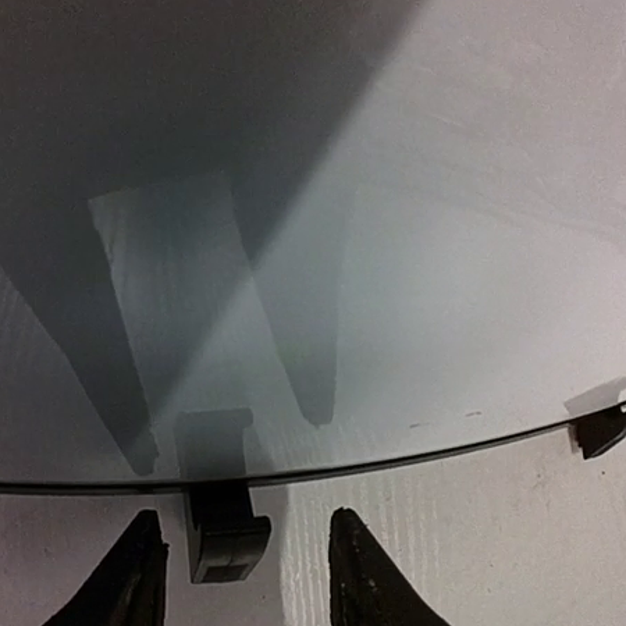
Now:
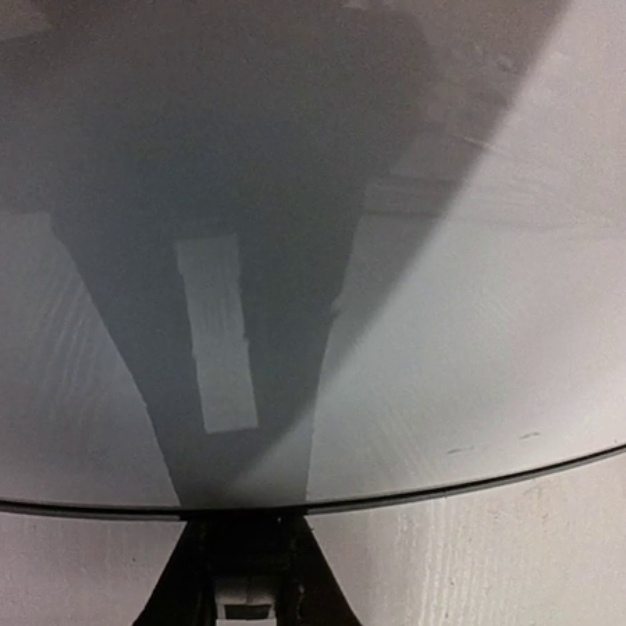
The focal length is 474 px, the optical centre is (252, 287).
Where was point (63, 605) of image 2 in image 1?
out of view
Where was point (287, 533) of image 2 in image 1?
on the gripper
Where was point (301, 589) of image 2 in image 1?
on the gripper
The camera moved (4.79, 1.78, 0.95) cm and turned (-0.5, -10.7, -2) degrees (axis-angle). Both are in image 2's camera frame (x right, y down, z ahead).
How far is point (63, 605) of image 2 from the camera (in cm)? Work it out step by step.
Same point in image 1: out of view, so can't triangulate
Estimated depth ≈ 9.0 cm
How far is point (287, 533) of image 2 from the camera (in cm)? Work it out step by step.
Same point in image 1: it moves with the camera, so can't triangulate
Estimated depth ≈ 8.3 cm
